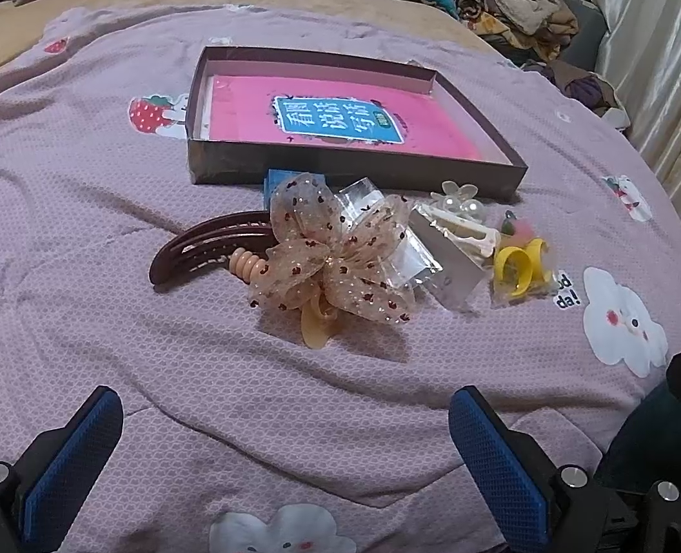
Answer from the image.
### Compare pixel (149, 348) with pixel (462, 319): which one is closer to the camera?
Pixel (149, 348)

### Order pixel (110, 2) and pixel (71, 401) by distance to the camera: which is closest?
Pixel (71, 401)

### In terms of distance from the camera, does pixel (362, 401) exceed pixel (126, 116)?
Nope

### How far would I have to move to get from pixel (5, 303) to pixel (110, 2) in a straight line?
Approximately 88.8 centimetres

### Now find how far pixel (71, 401) is from pixel (149, 348).
Approximately 5.3 centimetres

### Would you say pixel (5, 303) lies more than 30 centimetres from where the camera is?
Nope

